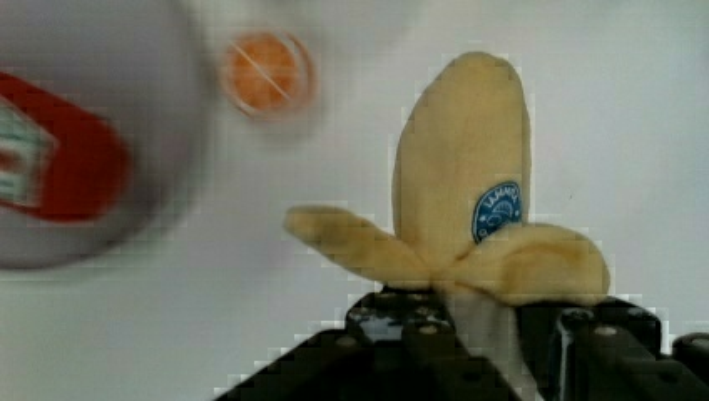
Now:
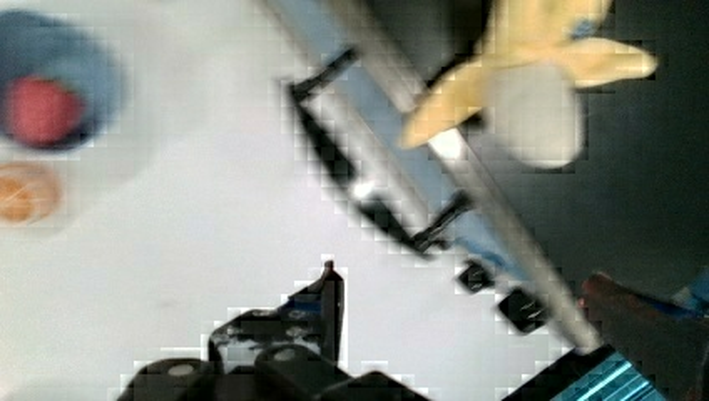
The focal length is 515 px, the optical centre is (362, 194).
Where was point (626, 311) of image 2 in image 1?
on the gripper
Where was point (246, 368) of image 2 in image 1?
on the gripper
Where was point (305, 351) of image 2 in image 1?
on the gripper
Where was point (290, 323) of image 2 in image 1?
on the gripper
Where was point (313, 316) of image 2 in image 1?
on the gripper
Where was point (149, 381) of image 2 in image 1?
on the gripper
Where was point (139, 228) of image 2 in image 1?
out of view
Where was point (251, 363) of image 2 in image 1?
on the gripper
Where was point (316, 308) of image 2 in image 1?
on the gripper
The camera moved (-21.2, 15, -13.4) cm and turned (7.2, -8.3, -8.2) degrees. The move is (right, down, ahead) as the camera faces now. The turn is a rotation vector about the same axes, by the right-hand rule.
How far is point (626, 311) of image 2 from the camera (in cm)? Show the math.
Match in image 1: it moves with the camera, so can't triangulate
Depth by eye: about 14.7 cm
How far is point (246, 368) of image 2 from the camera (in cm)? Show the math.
Match in image 1: it moves with the camera, so can't triangulate
Depth by eye: about 10.6 cm
